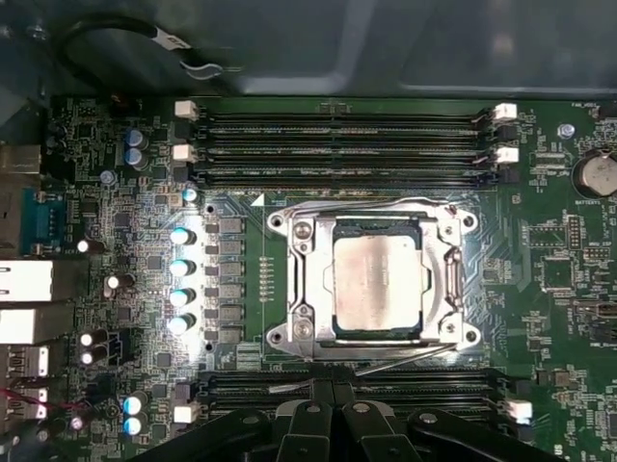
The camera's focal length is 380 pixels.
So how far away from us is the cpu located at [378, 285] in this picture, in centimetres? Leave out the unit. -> 18.0
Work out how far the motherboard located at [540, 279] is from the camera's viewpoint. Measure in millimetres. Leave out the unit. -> 190
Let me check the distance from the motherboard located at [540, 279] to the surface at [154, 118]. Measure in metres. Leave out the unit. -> 0.210
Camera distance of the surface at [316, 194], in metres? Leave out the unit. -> 0.189
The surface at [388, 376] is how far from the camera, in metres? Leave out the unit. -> 0.183
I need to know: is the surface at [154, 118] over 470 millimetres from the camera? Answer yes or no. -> No.
